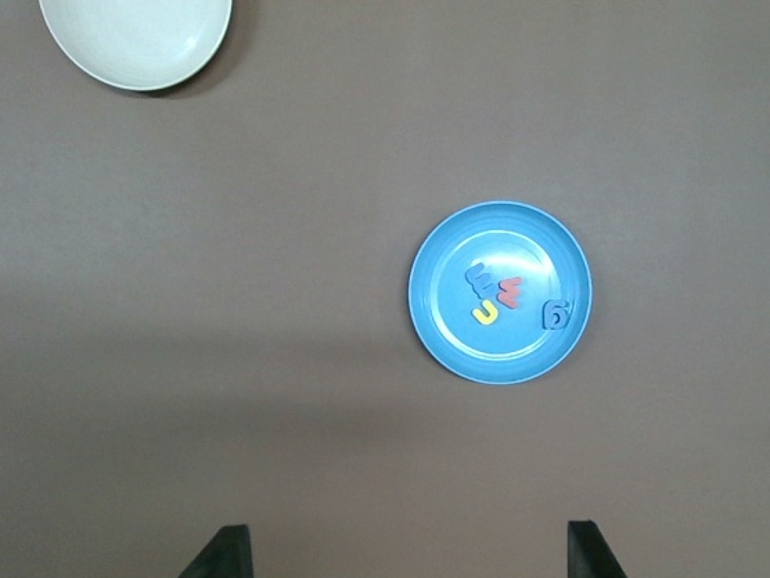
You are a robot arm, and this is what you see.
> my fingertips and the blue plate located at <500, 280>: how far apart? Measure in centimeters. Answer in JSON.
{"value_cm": 44.9}
